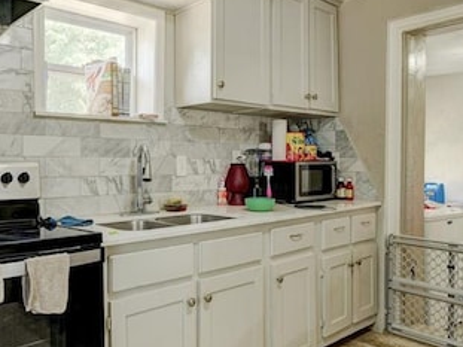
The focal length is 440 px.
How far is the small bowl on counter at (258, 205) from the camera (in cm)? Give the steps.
Edge pixels: (244, 204), (275, 204)
Physical size ~ 17.8 cm
Size in the image = 275 - 244 = 31 px
Depth = focal length * physical size / size in the image = 440 * 17.8 / 31 = 252.6 cm
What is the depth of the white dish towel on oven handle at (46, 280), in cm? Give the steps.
Edge pixels: (46, 255), (46, 315)
Physical size ~ 18.4 cm
Size in the image = 315 - 255 = 60 px
Depth = focal length * physical size / size in the image = 440 * 18.4 / 60 = 134.9 cm
